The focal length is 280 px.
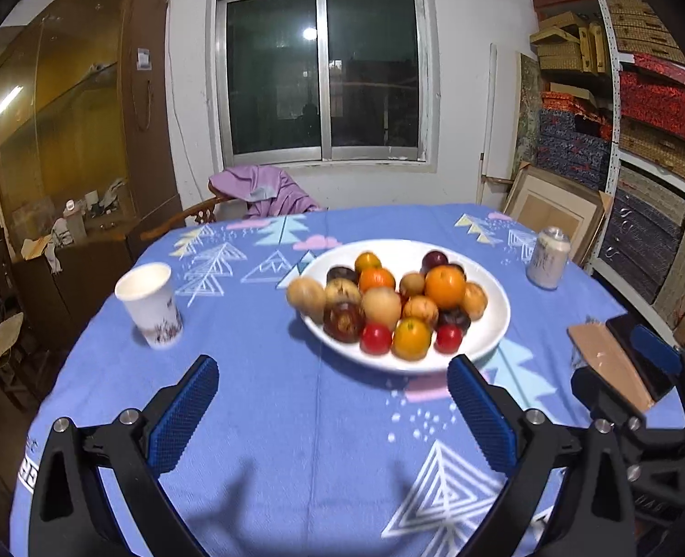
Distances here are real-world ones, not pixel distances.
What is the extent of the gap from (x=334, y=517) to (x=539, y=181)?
1621 millimetres

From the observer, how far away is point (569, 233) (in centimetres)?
97.0

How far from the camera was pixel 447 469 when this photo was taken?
173 millimetres

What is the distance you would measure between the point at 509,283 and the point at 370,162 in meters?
1.203

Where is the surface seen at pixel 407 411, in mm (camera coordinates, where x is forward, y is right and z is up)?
(225, 58, -118)

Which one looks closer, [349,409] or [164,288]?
[349,409]

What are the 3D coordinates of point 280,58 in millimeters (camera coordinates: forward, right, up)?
(1116, -314, 1164)

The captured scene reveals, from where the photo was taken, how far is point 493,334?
0.269 meters

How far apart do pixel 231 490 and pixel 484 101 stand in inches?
69.28

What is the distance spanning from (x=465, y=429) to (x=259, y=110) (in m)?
1.586

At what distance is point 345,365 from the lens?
0.272 meters

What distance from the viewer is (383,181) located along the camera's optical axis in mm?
1410

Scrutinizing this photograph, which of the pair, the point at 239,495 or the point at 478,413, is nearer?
the point at 478,413

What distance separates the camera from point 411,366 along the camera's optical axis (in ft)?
0.724

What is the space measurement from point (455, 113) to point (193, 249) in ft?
4.685

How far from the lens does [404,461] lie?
0.602 feet

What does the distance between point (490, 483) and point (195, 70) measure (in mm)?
1661

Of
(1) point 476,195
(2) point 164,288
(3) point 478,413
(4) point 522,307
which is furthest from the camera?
(1) point 476,195

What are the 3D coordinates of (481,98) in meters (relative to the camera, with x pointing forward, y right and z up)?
(1.165, 0.776, 0.989)

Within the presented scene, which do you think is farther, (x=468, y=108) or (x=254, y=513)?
(x=468, y=108)

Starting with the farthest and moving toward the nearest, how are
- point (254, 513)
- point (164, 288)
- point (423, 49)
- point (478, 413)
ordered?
1. point (423, 49)
2. point (164, 288)
3. point (254, 513)
4. point (478, 413)

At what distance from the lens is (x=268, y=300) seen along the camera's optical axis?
364 millimetres

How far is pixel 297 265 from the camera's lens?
1.450ft
